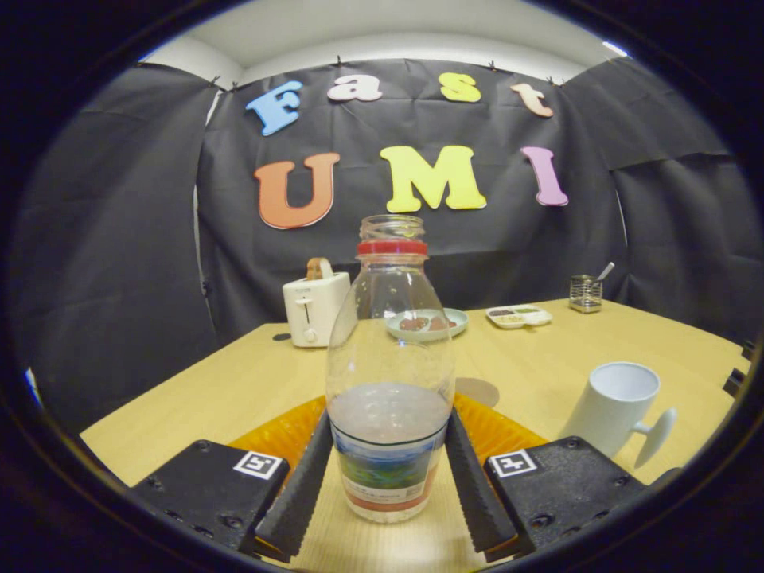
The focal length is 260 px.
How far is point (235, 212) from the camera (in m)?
0.783
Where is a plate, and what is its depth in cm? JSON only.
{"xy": [423, 335], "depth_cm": 10.0}
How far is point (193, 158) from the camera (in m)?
0.685
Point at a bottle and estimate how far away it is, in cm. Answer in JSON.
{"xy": [388, 351], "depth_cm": 9.7}
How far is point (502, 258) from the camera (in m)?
0.810
